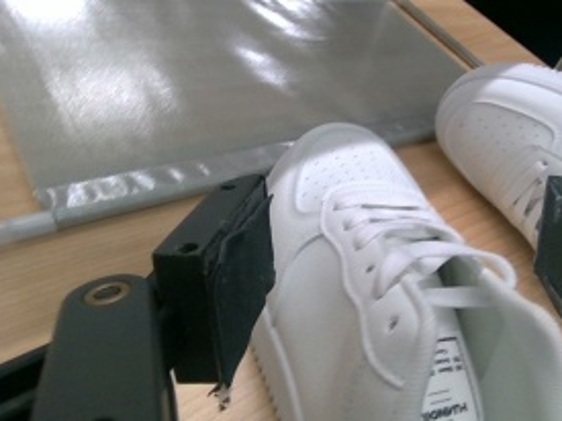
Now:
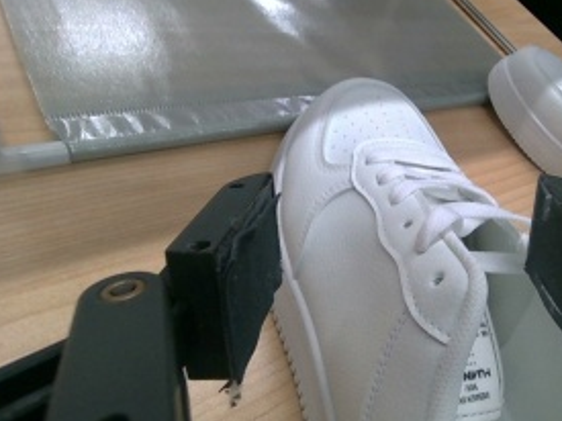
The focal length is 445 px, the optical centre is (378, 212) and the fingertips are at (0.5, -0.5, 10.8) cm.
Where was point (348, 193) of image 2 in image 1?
[317, 240]
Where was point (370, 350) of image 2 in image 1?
[337, 397]
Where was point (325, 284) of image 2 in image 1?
[298, 332]
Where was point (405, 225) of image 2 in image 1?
[367, 270]
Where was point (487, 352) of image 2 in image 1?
[462, 386]
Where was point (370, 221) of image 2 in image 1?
[336, 268]
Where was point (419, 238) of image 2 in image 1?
[377, 283]
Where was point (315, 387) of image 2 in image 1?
out of view
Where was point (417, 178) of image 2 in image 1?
[383, 220]
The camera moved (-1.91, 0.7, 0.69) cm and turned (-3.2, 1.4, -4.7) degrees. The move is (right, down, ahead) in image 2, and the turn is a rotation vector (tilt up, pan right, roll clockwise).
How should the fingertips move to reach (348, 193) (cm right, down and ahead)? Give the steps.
Match in image 1: (317, 240)
Lens distortion: small
Without the rotation = (317, 240) rotated by (3.2, -1.4, 4.7) degrees = (305, 210)
Parallax in x = 305 - 348 = -43 px
Pixels from centre = 305 - 378 = -73 px
Depth = (focal length × move right - pixels from centre × move ahead) / parallax = (445 × (-1.91) - (-73) × 0.69) / (-43) = (-849.95 - (-50.37)) / (-43) = -799.58 / (-43) = 18.6 cm
Right of the camera = (x - centre x) × depth / focal length = (348 - 378) × 18.6 / 445 = -1.3 cm
Down from the camera = (y - centre y) × depth / focal length = (193 - 212) × 18.6 / 445 = -0.8 cm
From the fingertips = (right, down, depth) - fingertips = (-1.3, -0.8, 18.6) - (0.5, -0.5, 10.8) = (-1.8, -0.3, 7.8) cm
Between the fingers? no
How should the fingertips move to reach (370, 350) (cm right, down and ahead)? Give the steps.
Match in image 1: (337, 397)
Lens distortion: small
Without the rotation = (337, 397) rotated by (3.2, -1.4, 4.7) degrees = (313, 365)
Parallax in x = 313 - 370 = -57 px
Pixels from centre = 313 - 378 = -65 px
Depth = (focal length × move right - pixels from centre × move ahead) / parallax = (445 × (-1.91) - (-65) × 0.69) / (-57) = (-849.95 - (-44.85)) / (-57) = -805.1 / (-57) = 14.1 cm
Right of the camera = (x - centre x) × depth / focal length = (370 - 378) × 14.1 / 445 = -0.3 cm
Down from the camera = (y - centre y) × depth / focal length = (350 - 212) × 14.1 / 445 = 4.4 cm
From the fingertips = (right, down, depth) - fingertips = (-0.3, 4.4, 14.1) - (0.5, -0.5, 10.8) = (-0.8, 4.9, 3.3) cm
Between the fingers? no
